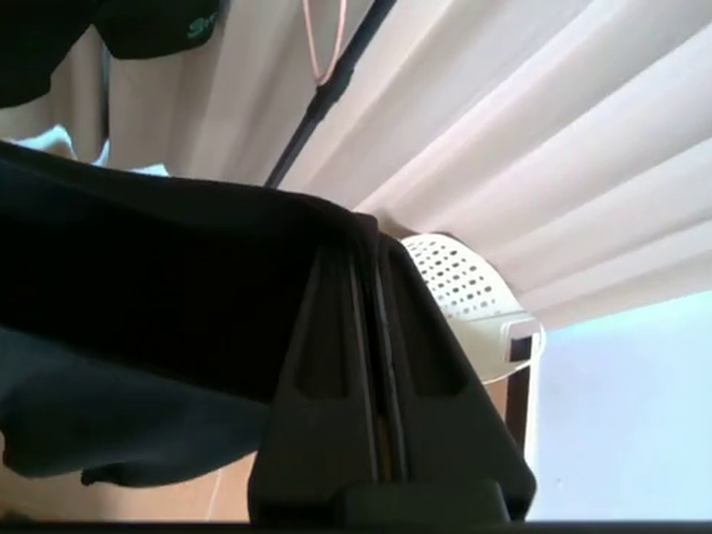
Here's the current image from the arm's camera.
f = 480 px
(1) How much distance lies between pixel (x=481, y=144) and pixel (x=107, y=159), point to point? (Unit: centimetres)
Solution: 88.7 centimetres
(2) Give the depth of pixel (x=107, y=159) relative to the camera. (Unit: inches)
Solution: 45.9 inches
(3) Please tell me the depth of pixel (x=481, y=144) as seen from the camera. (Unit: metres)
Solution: 0.962 metres
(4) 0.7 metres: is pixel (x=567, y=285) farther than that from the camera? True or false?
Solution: True
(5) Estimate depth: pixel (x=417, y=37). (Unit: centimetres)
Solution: 82.0 centimetres
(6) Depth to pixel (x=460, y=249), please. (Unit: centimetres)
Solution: 131.0 centimetres
